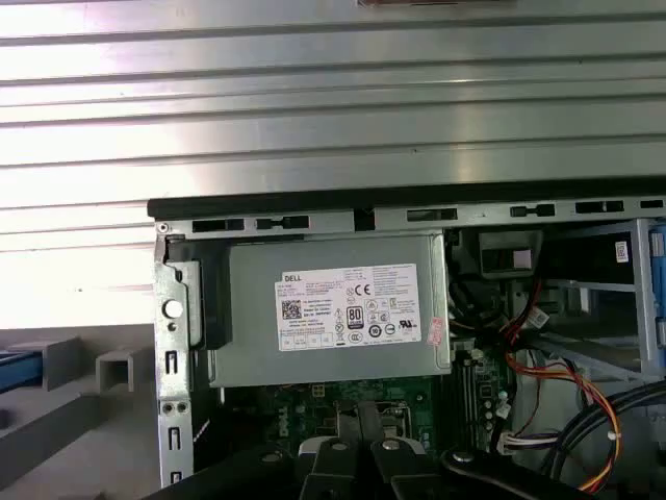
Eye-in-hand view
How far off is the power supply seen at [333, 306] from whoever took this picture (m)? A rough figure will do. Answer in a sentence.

The distance from the camera to the power supply seen at [333, 306] is 0.22 m.

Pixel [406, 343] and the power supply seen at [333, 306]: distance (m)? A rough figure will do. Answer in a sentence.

Pixel [406, 343] and the power supply seen at [333, 306] are 0.04 m apart.

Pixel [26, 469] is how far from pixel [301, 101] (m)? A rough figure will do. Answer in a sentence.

The straight-line distance between pixel [301, 101] and pixel [26, 469] is 0.36 m.

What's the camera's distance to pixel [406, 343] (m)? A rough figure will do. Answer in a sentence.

The depth at pixel [406, 343] is 0.22 m.

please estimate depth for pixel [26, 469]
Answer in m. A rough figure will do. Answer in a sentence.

The estimated depth of pixel [26, 469] from the camera is 0.28 m.

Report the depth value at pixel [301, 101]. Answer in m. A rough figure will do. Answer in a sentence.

From where the picture was taken, pixel [301, 101] is about 0.39 m away.

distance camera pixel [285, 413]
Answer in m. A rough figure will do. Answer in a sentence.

As far as I can tell, pixel [285, 413] is 0.36 m from the camera.

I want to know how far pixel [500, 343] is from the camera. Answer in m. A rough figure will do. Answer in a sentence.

Relative to the camera, pixel [500, 343] sits at a depth of 0.33 m.

